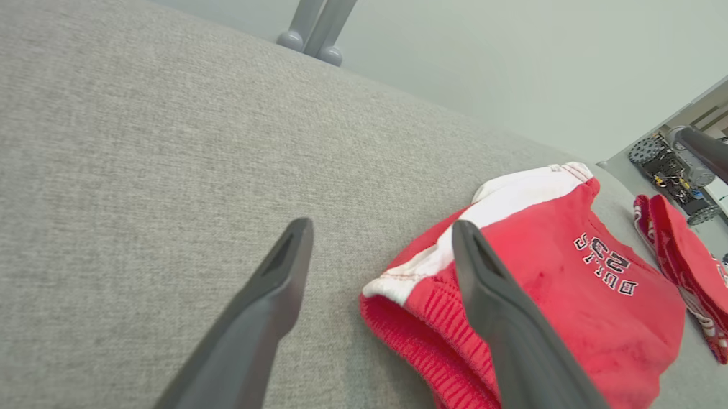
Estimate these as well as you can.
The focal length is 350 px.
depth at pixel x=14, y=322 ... 0.100m.
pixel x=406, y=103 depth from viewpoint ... 0.325m.
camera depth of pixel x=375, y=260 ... 0.181m.
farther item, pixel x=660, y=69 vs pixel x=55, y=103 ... Pixel x=660, y=69.
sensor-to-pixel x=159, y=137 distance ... 0.161m.
